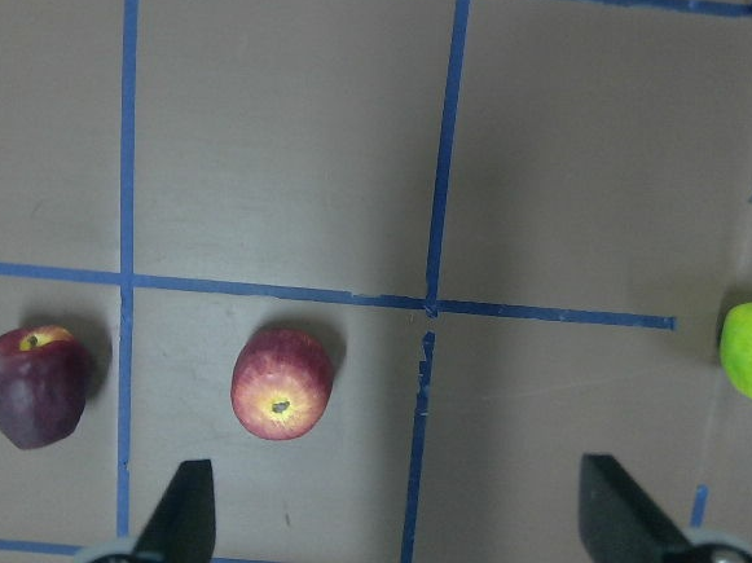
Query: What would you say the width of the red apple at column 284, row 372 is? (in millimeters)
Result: Around 70 millimeters.
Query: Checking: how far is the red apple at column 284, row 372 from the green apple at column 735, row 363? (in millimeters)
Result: Around 326 millimeters.
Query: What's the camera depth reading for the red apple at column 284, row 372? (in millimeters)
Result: Around 418 millimeters.
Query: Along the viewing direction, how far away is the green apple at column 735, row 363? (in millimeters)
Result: Around 434 millimeters.
